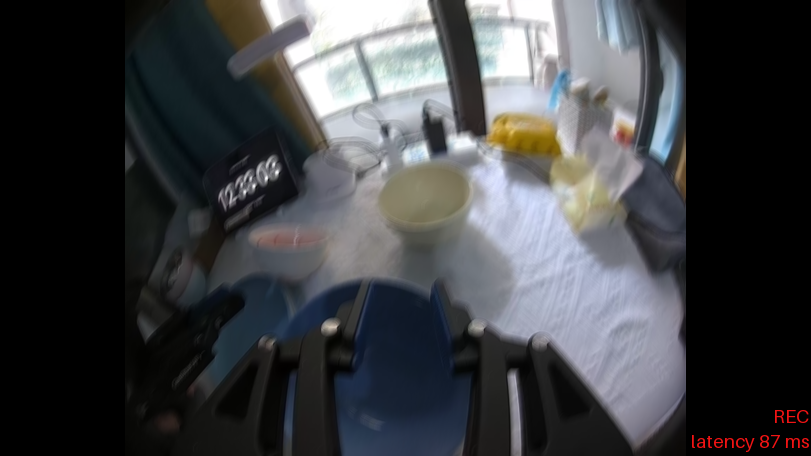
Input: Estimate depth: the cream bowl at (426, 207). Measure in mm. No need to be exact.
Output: roughly 315 mm
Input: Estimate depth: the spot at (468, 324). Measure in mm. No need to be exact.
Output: roughly 80 mm
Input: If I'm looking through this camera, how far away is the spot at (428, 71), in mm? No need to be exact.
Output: roughly 1491 mm
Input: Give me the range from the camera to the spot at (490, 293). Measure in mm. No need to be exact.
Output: roughly 217 mm
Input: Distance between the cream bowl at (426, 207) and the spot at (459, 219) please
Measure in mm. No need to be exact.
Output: roughly 95 mm
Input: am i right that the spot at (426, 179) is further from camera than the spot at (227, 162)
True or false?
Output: false
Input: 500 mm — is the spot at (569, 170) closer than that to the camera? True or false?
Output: true
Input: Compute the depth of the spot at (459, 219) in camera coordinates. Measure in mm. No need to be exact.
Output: roughly 226 mm
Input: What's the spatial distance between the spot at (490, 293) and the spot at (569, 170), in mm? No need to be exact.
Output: roughly 216 mm
